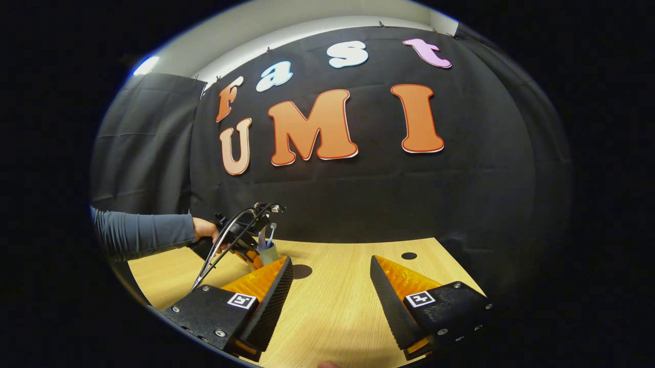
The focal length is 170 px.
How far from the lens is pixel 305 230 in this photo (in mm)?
671

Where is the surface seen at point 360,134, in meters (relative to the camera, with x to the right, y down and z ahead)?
(0.106, -0.209, 0.526)

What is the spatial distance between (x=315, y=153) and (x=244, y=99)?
0.589 m

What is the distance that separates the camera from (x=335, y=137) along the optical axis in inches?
21.75

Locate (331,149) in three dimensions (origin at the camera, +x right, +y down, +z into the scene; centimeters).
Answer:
(0.9, -15.7, 56.5)

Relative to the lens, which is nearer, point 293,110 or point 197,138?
point 293,110

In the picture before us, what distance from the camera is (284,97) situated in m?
0.603

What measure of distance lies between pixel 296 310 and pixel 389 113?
69.5 cm

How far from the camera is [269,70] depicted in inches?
24.43

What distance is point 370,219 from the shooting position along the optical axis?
583 millimetres

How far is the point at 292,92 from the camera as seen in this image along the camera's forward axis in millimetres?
590

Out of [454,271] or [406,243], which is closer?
[454,271]

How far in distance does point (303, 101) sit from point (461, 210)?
785 mm

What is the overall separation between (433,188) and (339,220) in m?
0.377

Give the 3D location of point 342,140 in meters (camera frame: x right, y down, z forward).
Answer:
(0.044, -0.191, 0.547)

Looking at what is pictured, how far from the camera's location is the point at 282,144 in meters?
0.626

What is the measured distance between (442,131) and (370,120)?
26.2 cm

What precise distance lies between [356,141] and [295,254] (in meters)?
0.506

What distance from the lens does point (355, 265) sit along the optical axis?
44.1 centimetres

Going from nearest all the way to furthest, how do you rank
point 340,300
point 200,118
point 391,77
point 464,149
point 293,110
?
point 340,300 < point 464,149 < point 391,77 < point 293,110 < point 200,118

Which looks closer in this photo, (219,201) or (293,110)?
(293,110)

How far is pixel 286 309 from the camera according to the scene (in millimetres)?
252

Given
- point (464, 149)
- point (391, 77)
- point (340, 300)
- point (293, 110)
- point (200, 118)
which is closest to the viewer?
point (340, 300)
